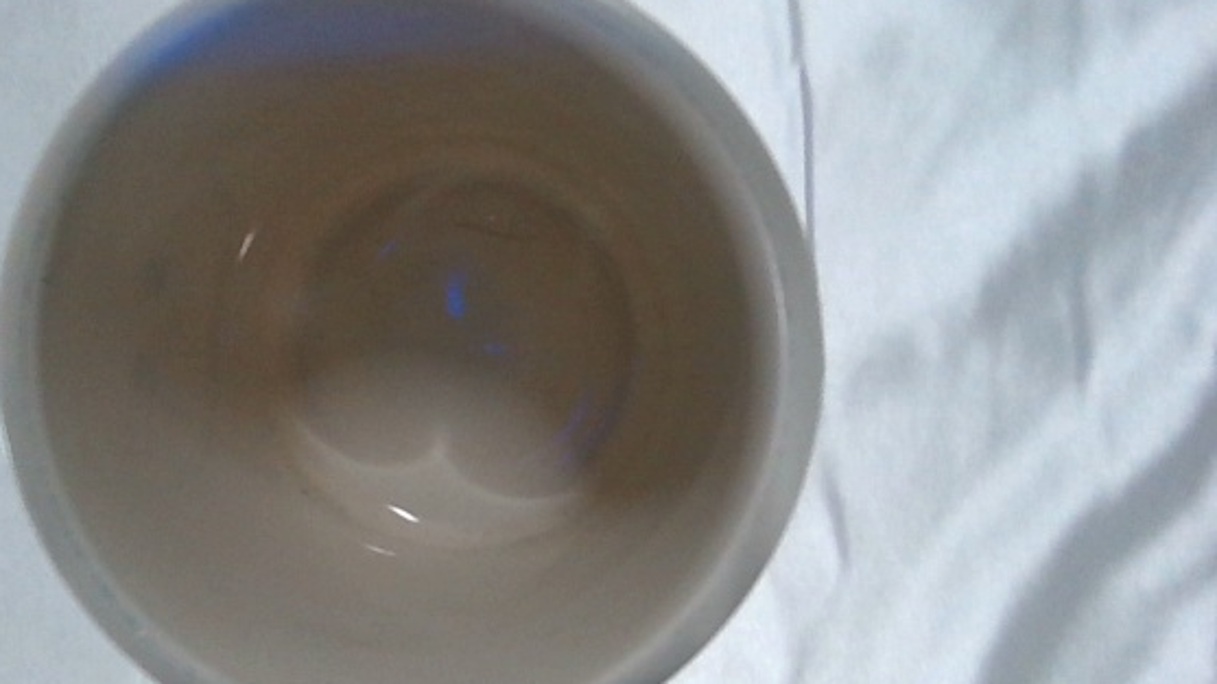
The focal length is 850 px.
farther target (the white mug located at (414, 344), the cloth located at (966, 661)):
cloth
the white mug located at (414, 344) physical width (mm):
100
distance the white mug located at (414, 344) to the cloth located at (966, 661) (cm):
19.6
